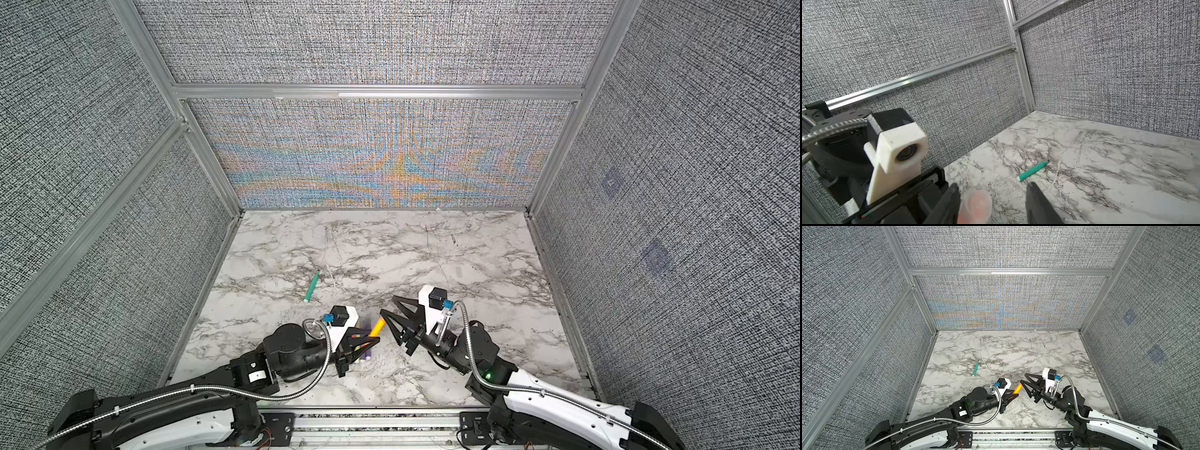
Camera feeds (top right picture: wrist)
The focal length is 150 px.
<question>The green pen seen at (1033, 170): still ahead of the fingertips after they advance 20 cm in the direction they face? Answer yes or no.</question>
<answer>yes</answer>
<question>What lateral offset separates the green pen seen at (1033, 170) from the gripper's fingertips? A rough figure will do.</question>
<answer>right 12 cm</answer>
